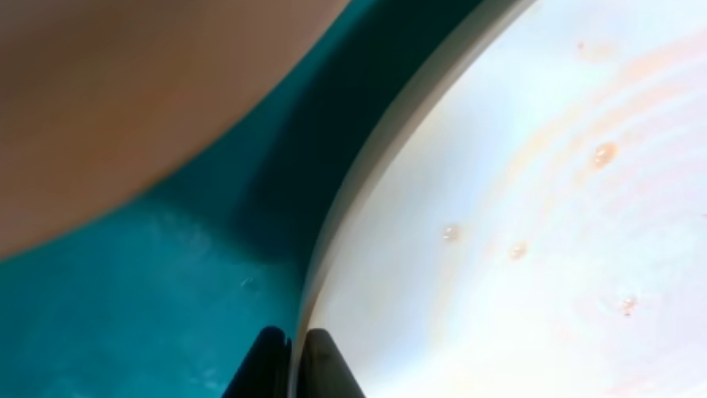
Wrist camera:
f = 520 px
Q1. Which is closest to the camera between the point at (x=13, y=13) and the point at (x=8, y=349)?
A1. The point at (x=13, y=13).

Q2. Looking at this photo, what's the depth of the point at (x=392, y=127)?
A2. 89 millimeters.

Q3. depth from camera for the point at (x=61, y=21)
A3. 72 millimeters.

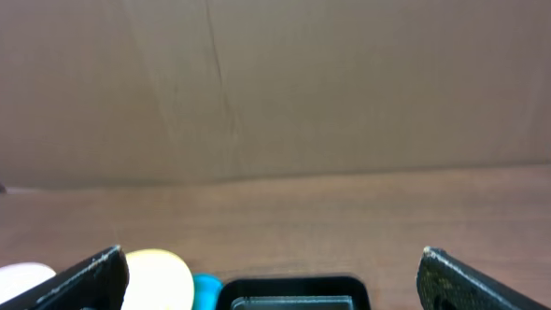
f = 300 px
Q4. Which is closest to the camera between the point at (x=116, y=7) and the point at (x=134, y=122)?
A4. The point at (x=116, y=7).

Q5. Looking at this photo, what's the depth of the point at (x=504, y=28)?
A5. 512 millimeters.

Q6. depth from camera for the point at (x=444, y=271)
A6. 81 millimeters.

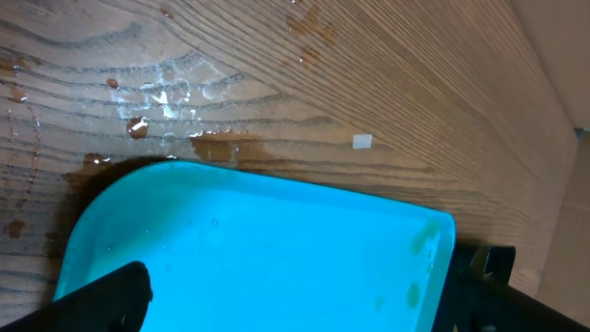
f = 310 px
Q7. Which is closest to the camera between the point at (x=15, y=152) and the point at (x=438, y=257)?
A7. The point at (x=15, y=152).

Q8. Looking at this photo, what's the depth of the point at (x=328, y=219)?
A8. 264 millimeters.

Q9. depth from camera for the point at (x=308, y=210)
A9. 248 millimeters.

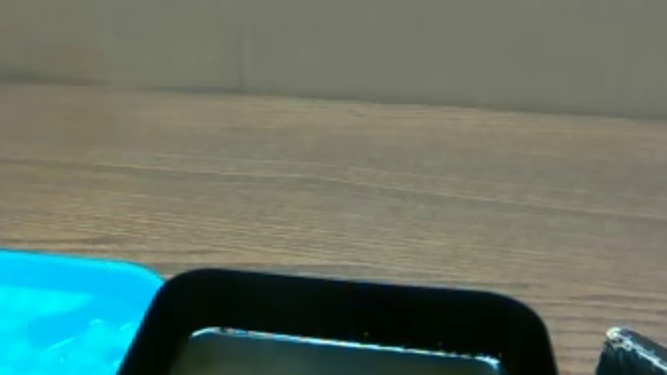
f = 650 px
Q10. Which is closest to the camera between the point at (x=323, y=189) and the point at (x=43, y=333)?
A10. The point at (x=43, y=333).

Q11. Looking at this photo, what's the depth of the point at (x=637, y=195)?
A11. 498 millimeters.

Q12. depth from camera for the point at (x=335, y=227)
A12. 452 millimeters.

